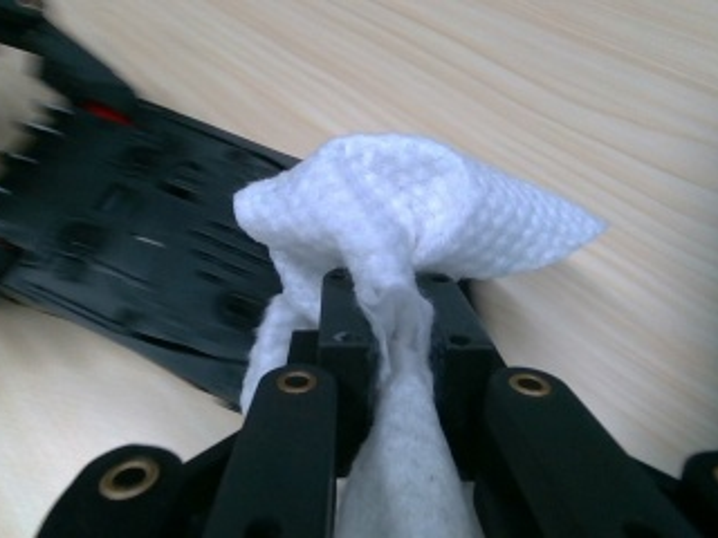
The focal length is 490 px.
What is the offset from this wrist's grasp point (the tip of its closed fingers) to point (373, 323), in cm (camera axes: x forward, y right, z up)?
(-3.1, -0.1, -0.3)

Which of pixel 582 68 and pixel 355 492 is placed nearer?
pixel 355 492

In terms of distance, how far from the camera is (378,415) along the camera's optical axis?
75 mm

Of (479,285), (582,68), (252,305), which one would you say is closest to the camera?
(252,305)

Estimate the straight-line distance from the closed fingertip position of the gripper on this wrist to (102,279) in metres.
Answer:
0.069

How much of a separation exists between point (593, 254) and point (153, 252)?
0.430ft

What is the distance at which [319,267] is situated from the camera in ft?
0.307

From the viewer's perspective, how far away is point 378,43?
22.1 cm

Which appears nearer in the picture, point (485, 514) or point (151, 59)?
point (485, 514)

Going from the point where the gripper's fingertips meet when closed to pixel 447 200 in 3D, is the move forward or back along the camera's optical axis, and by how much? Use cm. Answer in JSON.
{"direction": "back", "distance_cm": 2.4}

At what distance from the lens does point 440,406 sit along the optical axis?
0.076 metres

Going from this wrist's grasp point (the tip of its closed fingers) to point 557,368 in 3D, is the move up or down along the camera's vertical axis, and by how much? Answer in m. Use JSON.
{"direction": "down", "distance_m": 0.021}

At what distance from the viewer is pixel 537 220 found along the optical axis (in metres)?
0.098

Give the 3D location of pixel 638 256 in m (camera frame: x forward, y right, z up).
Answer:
(0.156, 0.087, 0.004)

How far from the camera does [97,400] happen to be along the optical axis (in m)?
0.136

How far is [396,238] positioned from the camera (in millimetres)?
86

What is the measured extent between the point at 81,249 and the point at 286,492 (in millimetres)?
102

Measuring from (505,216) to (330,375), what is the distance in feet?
0.157

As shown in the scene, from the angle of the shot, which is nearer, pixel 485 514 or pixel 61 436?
pixel 485 514

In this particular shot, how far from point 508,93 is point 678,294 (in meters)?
0.100

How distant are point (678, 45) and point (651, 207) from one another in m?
0.094

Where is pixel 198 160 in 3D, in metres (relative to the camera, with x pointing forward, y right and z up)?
(0.137, -0.046, 0.031)

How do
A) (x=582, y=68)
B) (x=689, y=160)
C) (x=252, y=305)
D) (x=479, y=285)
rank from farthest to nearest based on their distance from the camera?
(x=582, y=68)
(x=689, y=160)
(x=479, y=285)
(x=252, y=305)

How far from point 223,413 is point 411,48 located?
0.569ft

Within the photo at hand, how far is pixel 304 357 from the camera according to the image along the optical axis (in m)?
0.080

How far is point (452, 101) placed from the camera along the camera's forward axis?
0.197 meters

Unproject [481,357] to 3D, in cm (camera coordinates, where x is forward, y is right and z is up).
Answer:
(7.3, 1.8, -1.3)
